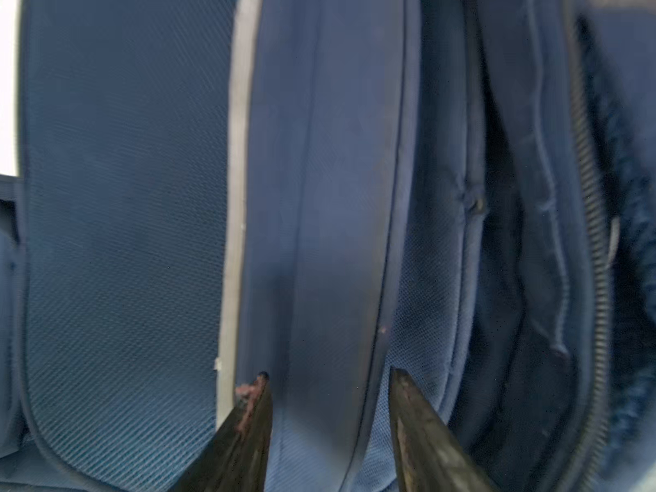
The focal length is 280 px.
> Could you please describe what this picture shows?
It is a close-up of navy blue fabric with piped seams, a pale trim strip and a zipper, apparently part of a bag, with two dark gripper fingertips at the bottom edge.
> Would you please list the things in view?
I can see navy fabric that looks like a bag, a pale trim strip, a zipper and two gripper fingertips.
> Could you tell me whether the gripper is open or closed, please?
The gripper is open, with a gap between its two fingertips.
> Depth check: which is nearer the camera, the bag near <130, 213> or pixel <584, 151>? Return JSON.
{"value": "pixel <584, 151>"}
